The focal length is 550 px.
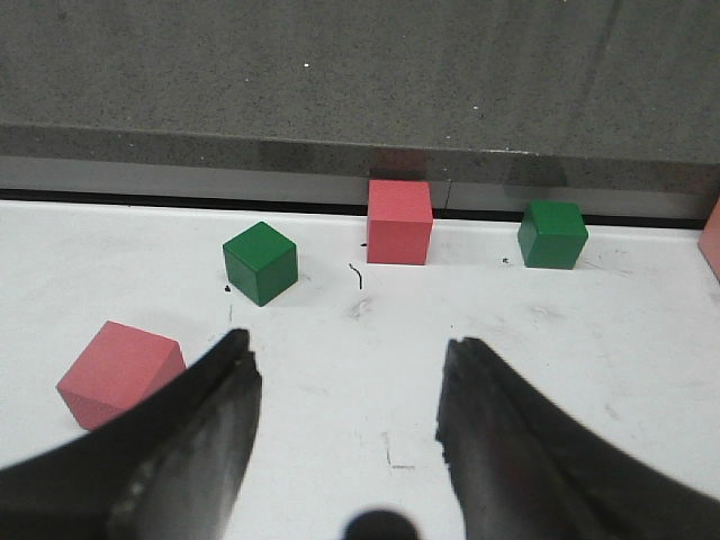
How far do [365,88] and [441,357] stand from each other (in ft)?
1.01

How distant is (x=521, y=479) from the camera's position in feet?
0.27

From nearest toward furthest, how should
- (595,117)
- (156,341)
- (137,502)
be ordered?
(137,502) → (156,341) → (595,117)

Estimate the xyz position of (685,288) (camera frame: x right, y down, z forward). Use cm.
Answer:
(32.2, 4.3, 55.2)

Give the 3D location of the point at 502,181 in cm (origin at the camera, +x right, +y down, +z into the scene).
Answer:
(14.5, -6.5, 56.6)

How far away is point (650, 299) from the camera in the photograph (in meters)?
0.54

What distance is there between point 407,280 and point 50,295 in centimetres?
33.0

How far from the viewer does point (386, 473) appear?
407mm

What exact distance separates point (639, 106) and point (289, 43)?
0.41 m

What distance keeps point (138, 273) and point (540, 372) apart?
0.38 m

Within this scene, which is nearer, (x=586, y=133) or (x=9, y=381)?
(x=9, y=381)

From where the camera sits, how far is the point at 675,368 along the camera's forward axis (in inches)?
19.11

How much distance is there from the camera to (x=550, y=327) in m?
0.51

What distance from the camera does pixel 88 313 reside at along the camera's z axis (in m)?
0.49

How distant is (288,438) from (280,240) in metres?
0.17

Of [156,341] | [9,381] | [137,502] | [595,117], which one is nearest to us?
[137,502]

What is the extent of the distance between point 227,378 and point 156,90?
0.56 metres

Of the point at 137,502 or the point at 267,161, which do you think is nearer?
the point at 137,502

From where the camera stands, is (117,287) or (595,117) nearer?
(117,287)

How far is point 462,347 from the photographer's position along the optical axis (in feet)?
0.36

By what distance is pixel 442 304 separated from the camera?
20.57 inches

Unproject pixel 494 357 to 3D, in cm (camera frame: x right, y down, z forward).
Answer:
(2.5, 2.1, 10.4)

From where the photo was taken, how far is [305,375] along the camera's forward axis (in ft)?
1.51
